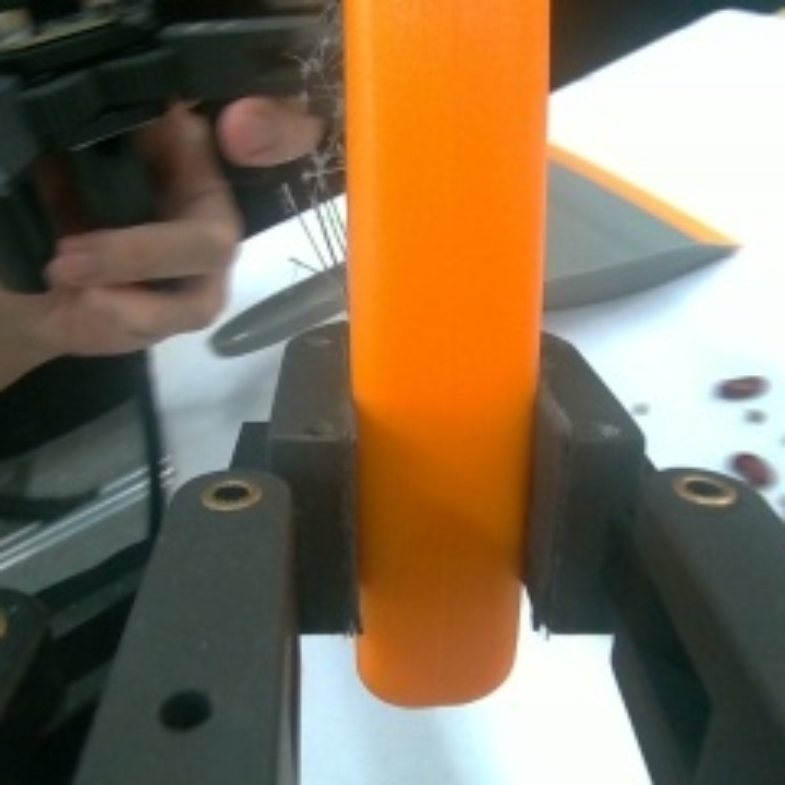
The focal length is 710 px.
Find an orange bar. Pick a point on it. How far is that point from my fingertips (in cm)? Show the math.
Where the fingertips would meet: at (428, 433), depth ≈ 11.2 cm
Orange bar: at (443, 57), depth ≈ 7.4 cm
Forward = object depth - fingertip depth = 7.4 - 11.2 = -3.8 cm
Right of the fingertips ≈ -0.1 cm
Down from the fingertips ≈ -4.1 cm
Total distance = sqrt(forward^2 + right^2 + down^2) = sqrt((-3.8)^2 + (-0.1)^2 + (-4.1)^2) = 5.6 cm
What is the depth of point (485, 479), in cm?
8.6
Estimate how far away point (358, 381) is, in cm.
8.5
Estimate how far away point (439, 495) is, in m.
0.086
